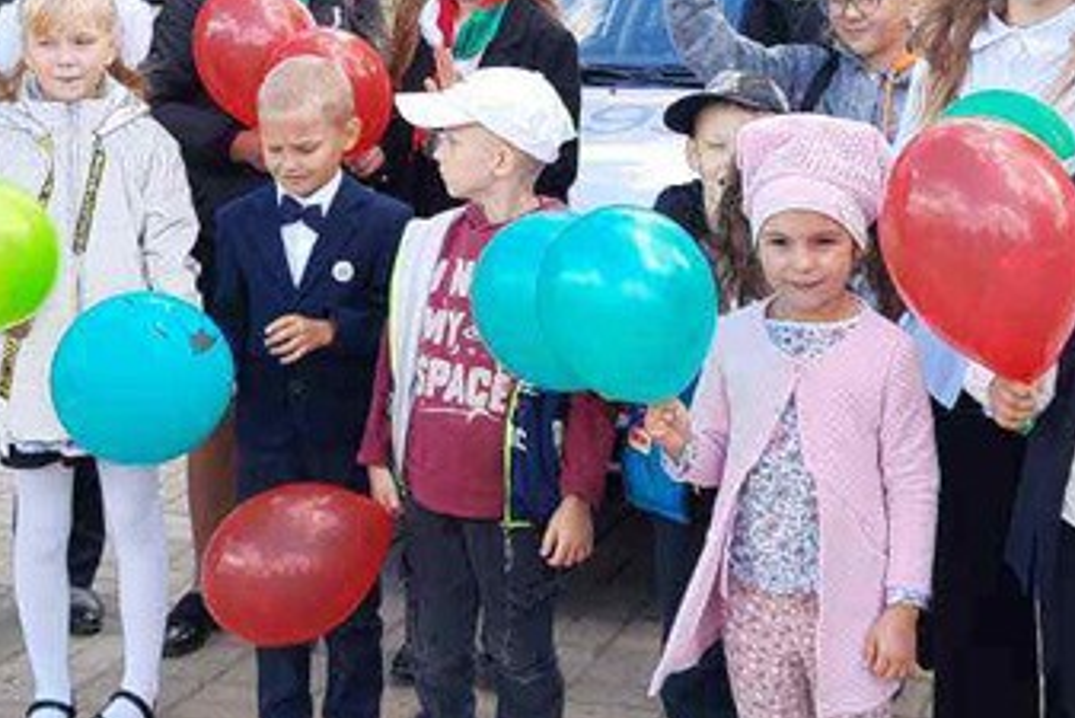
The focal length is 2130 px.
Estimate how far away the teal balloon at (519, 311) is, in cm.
383.4
